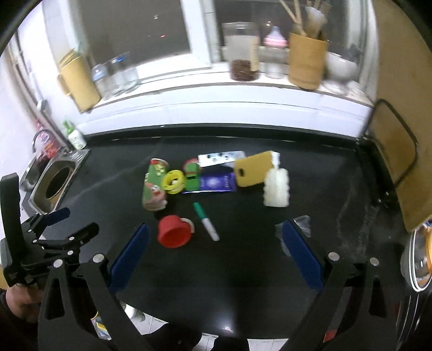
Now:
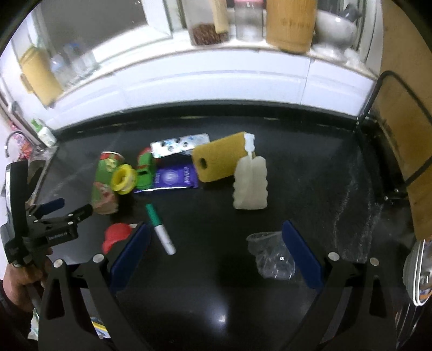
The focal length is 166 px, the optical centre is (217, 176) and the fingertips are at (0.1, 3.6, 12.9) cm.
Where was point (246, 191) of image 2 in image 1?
[273, 193]
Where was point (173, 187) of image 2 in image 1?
[216, 190]
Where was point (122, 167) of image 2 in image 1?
[172, 172]
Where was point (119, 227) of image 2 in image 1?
[172, 219]
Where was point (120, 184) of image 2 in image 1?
[172, 185]
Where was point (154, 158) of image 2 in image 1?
[200, 167]
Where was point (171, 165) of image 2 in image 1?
[214, 173]
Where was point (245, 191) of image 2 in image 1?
[272, 193]
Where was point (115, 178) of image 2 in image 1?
[167, 180]
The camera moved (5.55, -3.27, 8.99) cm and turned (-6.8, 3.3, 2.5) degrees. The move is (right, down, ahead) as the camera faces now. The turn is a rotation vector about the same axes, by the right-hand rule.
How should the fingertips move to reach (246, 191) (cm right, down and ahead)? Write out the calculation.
In image 1: (273, 193)
Lens distortion: small
Corrected for the turn = (273, 193) rotated by (6.8, -3.3, -2.5) degrees = (263, 171)
Disparity in y = 171 - 191 = -20 px
Pixels from centre = 171 - 176 = -5 px
Depth = (focal length * move down - pixels from centre * move ahead) / disparity = (166 * (-3.27) - (-5) * 8.99) / (-20) = (-542.82 - (-44.95)) / (-20) = -497.87 / (-20) = 24.9 cm
Right of the camera = (x - centre x) * depth / focal length = (246 - 217) * 24.9 / 166 = 4.3 cm
Down from the camera = (y - centre y) * depth / focal length = (191 - 176) * 24.9 / 166 = 2.2 cm
Offset = (right, down, depth) - fingertips = (4.3, 2.2, 24.9) - (0.1, 3.6, 12.9) = (4.2, -1.4, 12.0) cm
Would closing now pinch that exact spot? no
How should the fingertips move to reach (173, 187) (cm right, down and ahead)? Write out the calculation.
In image 1: (216, 190)
Lens distortion: small
Corrected for the turn = (216, 190) rotated by (6.8, -3.3, -2.5) degrees = (207, 171)
Disparity in x = 207 - 173 = 34 px
Pixels from centre = 207 - 217 = -10 px
Depth = (focal length * move right - pixels from centre * move ahead) / disparity = (166 * 5.55 - (-10) * 8.99) / 34 = (921.3 - (-89.9)) / 34 = 1011.2 / 34 = 29.7 cm
Right of the camera = (x - centre x) * depth / focal length = (173 - 217) * 29.7 / 166 = -7.9 cm
Down from the camera = (y - centre y) * depth / focal length = (187 - 176) * 29.7 / 166 = 2.0 cm
Offset = (right, down, depth) - fingertips = (-7.9, 2.0, 29.7) - (0.1, 3.6, 12.9) = (-8.0, -1.6, 16.8) cm
Would closing now pinch that exact spot? no
